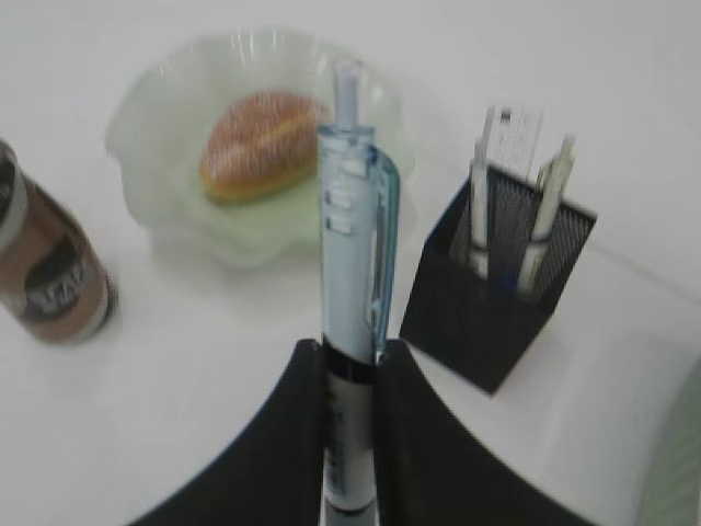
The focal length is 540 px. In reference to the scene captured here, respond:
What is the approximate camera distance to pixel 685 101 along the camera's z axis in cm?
51.5

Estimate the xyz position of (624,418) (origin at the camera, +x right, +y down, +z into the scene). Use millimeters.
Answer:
(174, 112, 346)

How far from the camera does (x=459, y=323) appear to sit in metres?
0.31

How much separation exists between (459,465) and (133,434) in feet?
0.99

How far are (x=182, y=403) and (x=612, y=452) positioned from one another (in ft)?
0.88

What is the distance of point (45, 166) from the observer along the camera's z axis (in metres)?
0.44

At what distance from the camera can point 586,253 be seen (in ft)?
1.36

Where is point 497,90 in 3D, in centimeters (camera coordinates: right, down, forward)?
(13.8, -14.4, 51.2)

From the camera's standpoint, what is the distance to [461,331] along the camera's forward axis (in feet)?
1.04

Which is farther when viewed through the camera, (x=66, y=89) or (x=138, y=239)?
(x=66, y=89)

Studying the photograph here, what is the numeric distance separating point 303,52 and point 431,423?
42.1 centimetres

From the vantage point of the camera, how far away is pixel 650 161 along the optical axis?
471mm

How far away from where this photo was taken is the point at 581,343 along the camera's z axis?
0.37 m

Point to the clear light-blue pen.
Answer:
[353, 247]

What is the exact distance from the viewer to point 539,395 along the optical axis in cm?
35.1

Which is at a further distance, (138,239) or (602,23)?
(602,23)

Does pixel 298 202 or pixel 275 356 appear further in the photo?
pixel 298 202

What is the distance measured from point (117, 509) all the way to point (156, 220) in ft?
0.56
